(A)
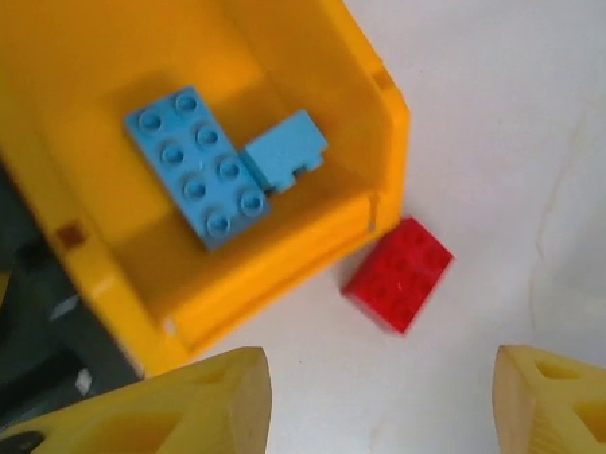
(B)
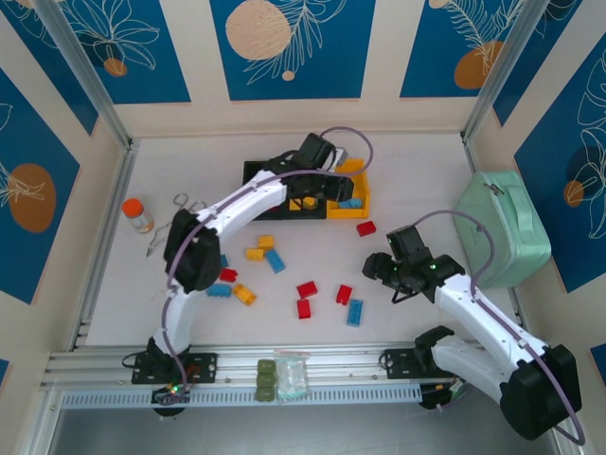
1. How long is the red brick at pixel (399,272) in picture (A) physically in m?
I'd say 0.048 meters.
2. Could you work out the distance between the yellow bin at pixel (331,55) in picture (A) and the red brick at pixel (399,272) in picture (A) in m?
The distance is about 0.105 meters.
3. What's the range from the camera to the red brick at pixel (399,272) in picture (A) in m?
Looks like 0.248 meters.
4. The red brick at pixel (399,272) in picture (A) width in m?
I'd put it at 0.034 meters.
